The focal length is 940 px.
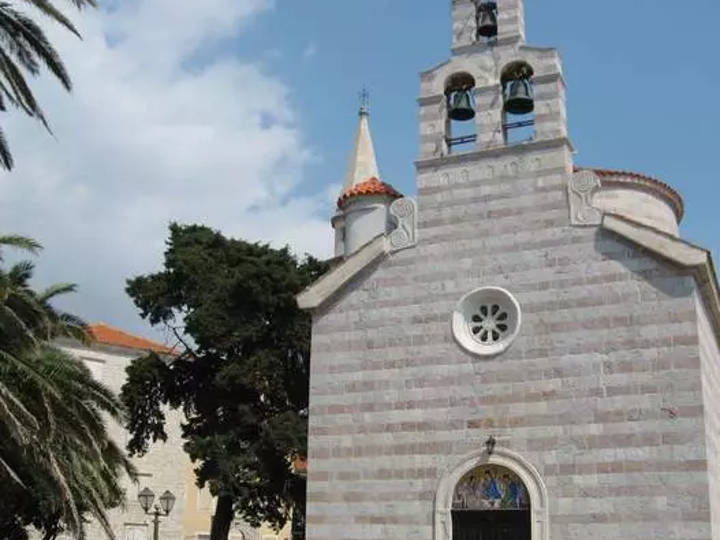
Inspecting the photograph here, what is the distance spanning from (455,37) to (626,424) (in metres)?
8.24

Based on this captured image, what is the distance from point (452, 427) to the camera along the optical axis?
1662 centimetres

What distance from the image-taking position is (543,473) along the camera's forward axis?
15.7 meters

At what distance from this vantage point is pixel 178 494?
49.0m

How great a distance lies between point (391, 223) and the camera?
62.7ft

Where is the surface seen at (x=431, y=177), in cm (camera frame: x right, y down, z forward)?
(138, -180, 1820)

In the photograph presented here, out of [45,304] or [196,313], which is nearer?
[45,304]

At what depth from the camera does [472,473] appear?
53.6 ft

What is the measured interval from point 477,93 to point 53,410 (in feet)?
33.3

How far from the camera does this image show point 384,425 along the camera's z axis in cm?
1714

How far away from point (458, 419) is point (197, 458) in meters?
15.5

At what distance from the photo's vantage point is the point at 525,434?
1601 centimetres

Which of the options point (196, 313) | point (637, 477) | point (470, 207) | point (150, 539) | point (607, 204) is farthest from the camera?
point (150, 539)

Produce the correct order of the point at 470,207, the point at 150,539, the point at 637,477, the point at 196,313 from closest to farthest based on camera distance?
the point at 637,477
the point at 470,207
the point at 196,313
the point at 150,539

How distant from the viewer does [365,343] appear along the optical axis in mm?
17799

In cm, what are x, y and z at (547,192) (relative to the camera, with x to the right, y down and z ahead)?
(342, -142, 1713)

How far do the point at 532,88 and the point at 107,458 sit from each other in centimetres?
1226

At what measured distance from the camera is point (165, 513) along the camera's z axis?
28.3 metres

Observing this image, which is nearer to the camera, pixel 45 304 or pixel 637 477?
pixel 637 477

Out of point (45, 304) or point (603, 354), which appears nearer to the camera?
point (603, 354)

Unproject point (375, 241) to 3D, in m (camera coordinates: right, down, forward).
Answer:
(0.29, -0.56, 18.22)

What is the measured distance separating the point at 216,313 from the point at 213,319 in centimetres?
23

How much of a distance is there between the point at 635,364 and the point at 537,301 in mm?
2047
